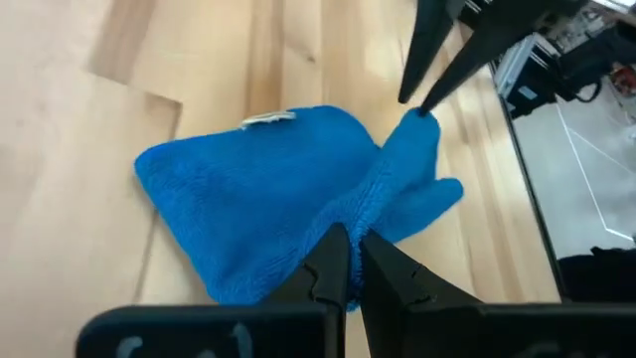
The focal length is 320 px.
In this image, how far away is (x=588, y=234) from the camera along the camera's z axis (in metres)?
2.606

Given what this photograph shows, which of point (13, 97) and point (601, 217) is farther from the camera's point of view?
point (601, 217)

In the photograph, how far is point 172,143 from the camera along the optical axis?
0.486ft

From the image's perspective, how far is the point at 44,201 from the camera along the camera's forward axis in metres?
0.119

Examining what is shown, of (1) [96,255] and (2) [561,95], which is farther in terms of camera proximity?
(2) [561,95]

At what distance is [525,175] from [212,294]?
0.370 m

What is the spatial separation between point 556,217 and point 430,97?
112.00 inches

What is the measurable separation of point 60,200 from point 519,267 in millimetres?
334

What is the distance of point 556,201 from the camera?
250.1 centimetres

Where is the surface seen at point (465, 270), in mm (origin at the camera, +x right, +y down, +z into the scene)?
(110, 68, 244)

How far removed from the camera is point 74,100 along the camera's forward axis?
0.137m

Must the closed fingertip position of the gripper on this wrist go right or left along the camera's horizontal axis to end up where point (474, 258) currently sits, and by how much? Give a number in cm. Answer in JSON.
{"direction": "right", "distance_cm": 11.3}

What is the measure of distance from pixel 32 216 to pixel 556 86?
28.09 inches

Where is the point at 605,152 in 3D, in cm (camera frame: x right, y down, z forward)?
(321.4, -33.0, 358.9)

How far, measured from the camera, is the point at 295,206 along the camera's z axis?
0.169 m

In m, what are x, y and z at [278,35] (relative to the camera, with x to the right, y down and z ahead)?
(-0.030, -0.103, 0.225)

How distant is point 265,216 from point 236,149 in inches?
1.50

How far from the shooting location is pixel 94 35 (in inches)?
6.01

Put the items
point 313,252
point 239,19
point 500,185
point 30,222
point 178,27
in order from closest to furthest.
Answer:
point 313,252, point 30,222, point 178,27, point 239,19, point 500,185

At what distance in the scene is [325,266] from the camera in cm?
7.4

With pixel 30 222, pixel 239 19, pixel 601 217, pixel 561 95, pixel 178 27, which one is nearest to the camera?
pixel 30 222

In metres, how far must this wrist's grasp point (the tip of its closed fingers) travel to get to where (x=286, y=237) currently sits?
0.053

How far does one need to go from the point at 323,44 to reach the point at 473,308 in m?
0.246

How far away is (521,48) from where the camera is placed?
1.340ft

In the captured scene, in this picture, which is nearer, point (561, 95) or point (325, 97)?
point (325, 97)

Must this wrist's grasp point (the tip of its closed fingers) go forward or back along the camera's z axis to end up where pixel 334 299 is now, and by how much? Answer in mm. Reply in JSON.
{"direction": "back", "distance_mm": 50}

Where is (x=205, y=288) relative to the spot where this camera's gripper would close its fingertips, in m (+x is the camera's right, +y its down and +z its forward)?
(-0.060, 0.027, 0.029)
